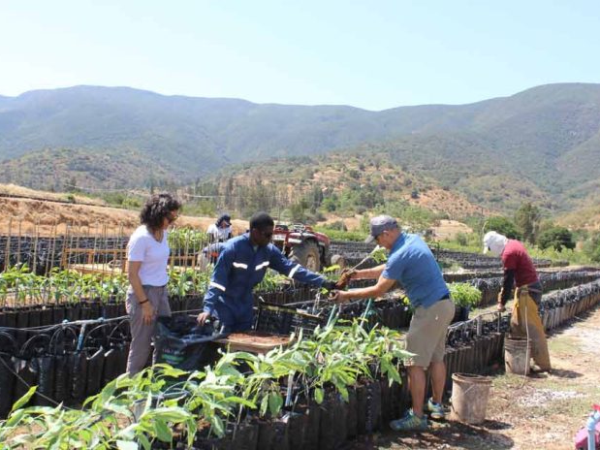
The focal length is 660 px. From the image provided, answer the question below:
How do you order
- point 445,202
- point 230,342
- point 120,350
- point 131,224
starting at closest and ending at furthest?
point 230,342, point 120,350, point 131,224, point 445,202

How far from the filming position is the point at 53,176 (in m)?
79.6

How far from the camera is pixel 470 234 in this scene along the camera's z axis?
173 ft

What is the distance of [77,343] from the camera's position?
5624 millimetres

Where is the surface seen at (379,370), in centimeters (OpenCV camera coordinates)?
(62, 114, 516)

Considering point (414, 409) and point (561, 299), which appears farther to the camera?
point (561, 299)

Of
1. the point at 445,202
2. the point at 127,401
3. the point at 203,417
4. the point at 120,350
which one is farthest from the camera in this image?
the point at 445,202

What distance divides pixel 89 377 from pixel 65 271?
2863 millimetres

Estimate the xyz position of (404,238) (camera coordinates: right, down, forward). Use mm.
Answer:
(773, 97, 4883)

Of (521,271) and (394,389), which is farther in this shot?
(521,271)

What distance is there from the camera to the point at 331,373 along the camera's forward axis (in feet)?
14.1

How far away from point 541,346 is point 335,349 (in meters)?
3.97

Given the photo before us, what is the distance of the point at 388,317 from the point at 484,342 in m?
2.82

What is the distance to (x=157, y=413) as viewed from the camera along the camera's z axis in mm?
2767

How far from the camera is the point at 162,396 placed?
3037mm

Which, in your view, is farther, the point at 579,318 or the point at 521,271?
the point at 579,318

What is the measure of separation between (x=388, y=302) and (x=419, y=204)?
2584 inches

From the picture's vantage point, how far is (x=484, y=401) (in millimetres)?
5282

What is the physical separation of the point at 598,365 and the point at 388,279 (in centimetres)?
495

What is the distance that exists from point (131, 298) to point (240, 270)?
2.53ft

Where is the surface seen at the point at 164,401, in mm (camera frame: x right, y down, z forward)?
(-607, 791, 2959)

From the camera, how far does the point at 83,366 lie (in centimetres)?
540

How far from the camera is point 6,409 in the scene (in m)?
4.95
